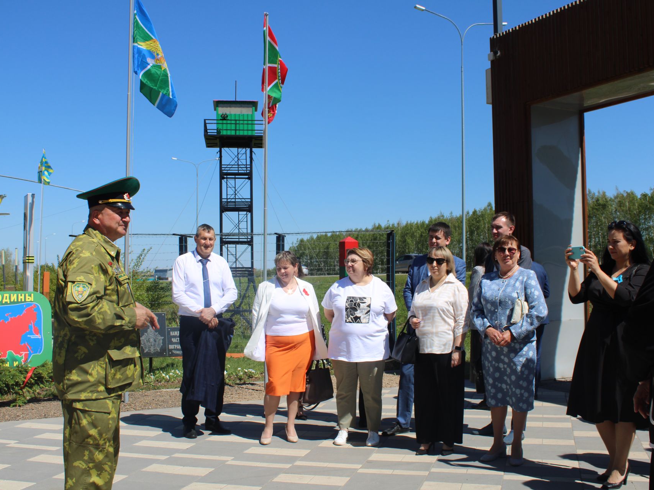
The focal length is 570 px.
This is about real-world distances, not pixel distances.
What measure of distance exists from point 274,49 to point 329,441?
19.6ft

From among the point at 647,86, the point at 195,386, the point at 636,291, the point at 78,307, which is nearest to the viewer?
the point at 78,307

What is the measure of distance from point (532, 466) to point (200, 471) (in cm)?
272

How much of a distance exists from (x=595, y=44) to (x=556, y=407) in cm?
433

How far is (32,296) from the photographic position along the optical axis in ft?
26.4

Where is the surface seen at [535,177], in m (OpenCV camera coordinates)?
(2.89, -0.93, 7.98)

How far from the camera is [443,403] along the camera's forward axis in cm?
511

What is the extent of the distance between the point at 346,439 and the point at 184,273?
2373 mm

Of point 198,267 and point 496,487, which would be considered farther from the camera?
point 198,267

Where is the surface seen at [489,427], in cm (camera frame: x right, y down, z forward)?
(163, 183, 574)

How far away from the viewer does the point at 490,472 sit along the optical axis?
459 centimetres

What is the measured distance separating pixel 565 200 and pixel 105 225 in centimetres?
676

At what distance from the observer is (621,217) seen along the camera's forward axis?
74.3 ft

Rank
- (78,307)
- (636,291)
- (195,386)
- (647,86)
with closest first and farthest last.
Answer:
(78,307) < (636,291) < (195,386) < (647,86)

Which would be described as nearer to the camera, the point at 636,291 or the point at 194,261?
the point at 636,291

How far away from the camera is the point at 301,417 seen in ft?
21.7

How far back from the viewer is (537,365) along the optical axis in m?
6.28

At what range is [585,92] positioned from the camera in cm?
729

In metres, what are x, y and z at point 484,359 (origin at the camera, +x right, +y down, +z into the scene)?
(1.37, 1.00, 5.01)

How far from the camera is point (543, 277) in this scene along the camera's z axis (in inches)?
245

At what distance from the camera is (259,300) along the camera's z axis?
19.1ft

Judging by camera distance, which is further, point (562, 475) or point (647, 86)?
point (647, 86)

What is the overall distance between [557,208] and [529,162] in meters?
0.84
